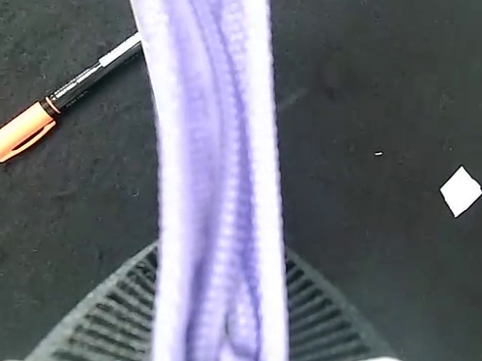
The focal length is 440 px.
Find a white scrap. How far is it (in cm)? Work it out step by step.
Pixel: (461, 191)
Opposite edges: (447, 204), (473, 178)
Span in the image = √((473 - 447)² + (204 - 178)²) = 37 px
Actual span ≈ 2.2 cm
Depth = focal length · actual span / span in the image = 440 · 2.2 / 37 = 26.2 cm
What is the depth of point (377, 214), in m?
0.260
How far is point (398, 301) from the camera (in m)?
0.262
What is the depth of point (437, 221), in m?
0.263
